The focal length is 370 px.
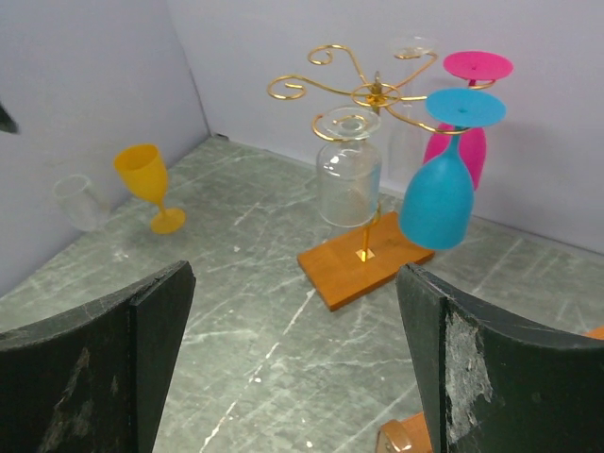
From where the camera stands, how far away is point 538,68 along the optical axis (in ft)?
1.692

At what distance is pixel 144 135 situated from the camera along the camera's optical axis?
0.857 metres

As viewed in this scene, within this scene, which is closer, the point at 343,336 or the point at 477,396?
the point at 477,396

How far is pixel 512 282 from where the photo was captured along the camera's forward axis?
23.88 inches

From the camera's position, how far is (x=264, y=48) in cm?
74.6

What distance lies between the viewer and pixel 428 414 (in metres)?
0.114

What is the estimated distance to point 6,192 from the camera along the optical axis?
657mm

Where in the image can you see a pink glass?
(472, 151)

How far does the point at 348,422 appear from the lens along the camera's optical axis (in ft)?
1.587

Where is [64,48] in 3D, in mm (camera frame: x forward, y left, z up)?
(661, 440, 316)

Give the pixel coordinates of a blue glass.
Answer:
[437, 198]

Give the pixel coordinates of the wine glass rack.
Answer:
(370, 94)

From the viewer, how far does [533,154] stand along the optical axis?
0.599m

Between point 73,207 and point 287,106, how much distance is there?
46.4cm

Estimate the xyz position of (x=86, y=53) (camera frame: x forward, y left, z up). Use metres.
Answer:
(0.694, 0.421, 0.322)

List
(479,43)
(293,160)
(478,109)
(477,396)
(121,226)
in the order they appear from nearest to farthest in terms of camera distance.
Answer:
(477,396) → (478,109) → (479,43) → (121,226) → (293,160)

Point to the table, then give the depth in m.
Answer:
[236, 311], 0.615 m

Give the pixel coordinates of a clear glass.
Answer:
(349, 179)

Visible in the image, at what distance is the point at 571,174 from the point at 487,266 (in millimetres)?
196

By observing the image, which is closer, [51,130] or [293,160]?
[51,130]

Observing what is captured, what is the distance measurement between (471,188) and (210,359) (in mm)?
438

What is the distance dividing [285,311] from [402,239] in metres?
0.244
